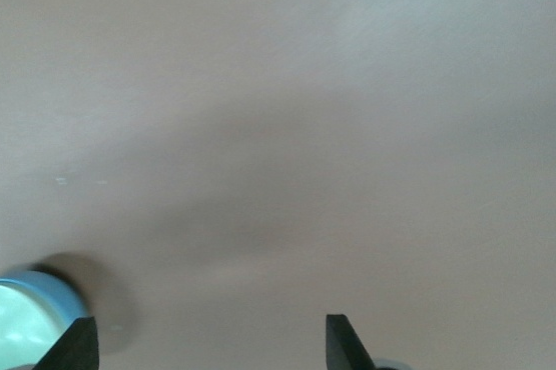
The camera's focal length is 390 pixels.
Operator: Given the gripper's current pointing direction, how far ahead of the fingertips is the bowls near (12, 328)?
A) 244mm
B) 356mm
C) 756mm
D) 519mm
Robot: A) 244mm
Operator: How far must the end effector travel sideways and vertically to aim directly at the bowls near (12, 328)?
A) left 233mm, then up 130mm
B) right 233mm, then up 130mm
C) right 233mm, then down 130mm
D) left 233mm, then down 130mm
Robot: D) left 233mm, then down 130mm
